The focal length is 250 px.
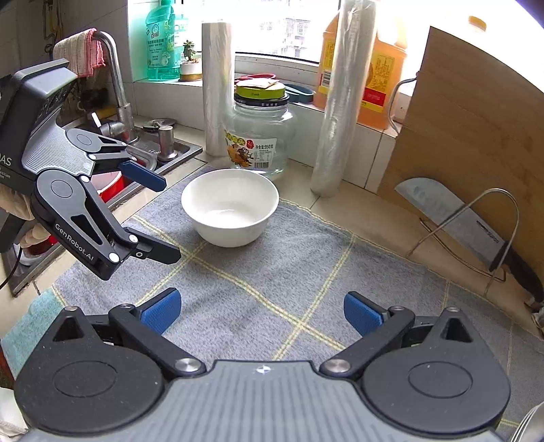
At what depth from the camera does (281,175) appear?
1.367ft

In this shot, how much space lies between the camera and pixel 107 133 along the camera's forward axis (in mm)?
448

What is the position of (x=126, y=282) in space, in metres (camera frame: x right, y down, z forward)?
(-0.154, 0.056, 0.252)

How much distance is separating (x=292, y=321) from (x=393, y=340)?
0.598 ft

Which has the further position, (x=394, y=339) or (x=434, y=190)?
(x=434, y=190)

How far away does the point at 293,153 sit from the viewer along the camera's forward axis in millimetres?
444

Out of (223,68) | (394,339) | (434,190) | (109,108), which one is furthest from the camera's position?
(109,108)

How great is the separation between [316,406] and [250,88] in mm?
351

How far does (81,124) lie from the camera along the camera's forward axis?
0.638 m

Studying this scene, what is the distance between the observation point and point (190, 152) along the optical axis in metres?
0.444

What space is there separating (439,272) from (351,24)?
33.7 cm

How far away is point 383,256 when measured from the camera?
298 mm

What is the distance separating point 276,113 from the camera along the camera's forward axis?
0.331 m

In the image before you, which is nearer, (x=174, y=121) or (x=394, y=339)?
(x=394, y=339)

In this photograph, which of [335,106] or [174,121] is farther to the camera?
[174,121]

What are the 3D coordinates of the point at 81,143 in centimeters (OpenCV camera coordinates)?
(-16.3, -8.0, 17.5)

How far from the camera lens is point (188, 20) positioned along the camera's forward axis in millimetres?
423

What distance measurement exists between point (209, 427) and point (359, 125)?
0.402 meters

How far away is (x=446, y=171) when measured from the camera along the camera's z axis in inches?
9.57

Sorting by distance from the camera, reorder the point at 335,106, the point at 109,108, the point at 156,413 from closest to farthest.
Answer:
the point at 156,413 < the point at 335,106 < the point at 109,108

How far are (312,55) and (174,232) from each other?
0.449 metres

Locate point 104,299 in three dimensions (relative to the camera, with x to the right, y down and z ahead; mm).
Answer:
(-175, 74, 233)

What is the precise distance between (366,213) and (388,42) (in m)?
0.269
